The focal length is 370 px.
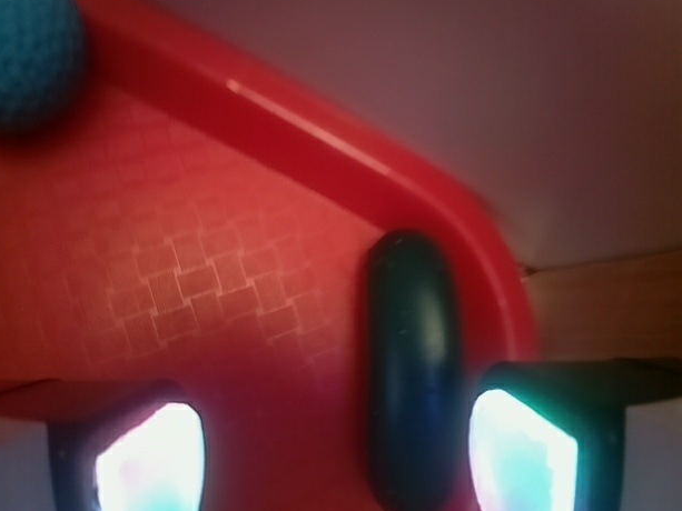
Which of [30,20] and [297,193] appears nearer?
[30,20]

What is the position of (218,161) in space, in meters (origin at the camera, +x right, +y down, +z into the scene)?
(-0.036, -0.027, 0.105)

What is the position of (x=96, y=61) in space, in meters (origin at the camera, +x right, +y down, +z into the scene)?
(-0.067, -0.054, 0.094)

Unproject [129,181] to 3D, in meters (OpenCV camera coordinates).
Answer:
(-0.058, -0.020, 0.097)

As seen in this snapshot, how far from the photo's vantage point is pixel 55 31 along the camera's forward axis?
7.0 cm

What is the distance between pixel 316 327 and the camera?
107mm

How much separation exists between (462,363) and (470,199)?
5.0cm

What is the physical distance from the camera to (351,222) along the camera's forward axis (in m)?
0.12

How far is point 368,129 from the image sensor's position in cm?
10.7

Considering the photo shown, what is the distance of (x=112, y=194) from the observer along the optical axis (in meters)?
0.10

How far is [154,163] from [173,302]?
3.9cm

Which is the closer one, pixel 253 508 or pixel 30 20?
pixel 30 20

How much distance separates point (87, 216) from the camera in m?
0.09

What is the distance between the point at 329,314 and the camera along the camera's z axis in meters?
0.11

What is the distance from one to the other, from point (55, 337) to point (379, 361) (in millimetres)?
83

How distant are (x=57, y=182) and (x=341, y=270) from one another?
0.269 ft

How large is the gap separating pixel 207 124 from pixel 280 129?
0.071 feet

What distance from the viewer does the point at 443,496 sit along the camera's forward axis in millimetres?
92

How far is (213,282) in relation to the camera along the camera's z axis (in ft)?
0.33
